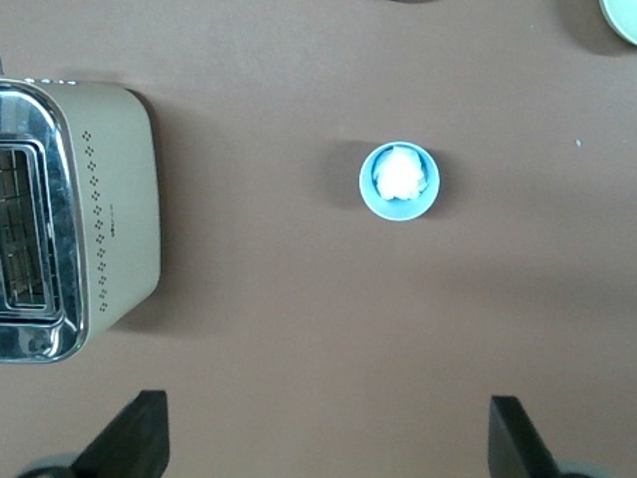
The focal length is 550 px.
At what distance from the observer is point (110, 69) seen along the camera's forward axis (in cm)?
61.9

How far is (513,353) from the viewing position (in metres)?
0.63

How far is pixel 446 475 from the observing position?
26.97 inches

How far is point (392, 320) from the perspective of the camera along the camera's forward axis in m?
0.65

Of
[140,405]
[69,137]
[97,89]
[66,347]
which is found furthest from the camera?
[97,89]

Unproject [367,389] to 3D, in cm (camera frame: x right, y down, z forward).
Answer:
(6.0, 18.4, 67.1)

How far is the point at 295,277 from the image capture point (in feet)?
2.13

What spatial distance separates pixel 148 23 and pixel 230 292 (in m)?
0.32

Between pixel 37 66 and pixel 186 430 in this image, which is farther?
pixel 186 430

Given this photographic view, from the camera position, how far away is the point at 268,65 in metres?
0.59

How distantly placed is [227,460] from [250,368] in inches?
5.32

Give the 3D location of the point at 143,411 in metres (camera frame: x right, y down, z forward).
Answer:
(-0.044, 0.043, 0.144)

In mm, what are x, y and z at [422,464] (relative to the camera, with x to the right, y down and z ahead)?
(131, 283, 686)

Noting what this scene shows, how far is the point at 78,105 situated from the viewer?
494 millimetres

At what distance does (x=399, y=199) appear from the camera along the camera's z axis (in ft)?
1.91

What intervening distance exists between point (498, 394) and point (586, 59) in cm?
39.5

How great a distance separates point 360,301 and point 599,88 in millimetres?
353

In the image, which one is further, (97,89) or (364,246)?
(364,246)

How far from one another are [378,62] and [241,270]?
0.28 m

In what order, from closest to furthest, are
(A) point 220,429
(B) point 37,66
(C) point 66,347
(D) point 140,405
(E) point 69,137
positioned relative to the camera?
(D) point 140,405
(E) point 69,137
(C) point 66,347
(B) point 37,66
(A) point 220,429

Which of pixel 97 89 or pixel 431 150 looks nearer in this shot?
pixel 97 89

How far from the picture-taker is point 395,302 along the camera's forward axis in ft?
2.10

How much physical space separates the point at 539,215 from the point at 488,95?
145 mm
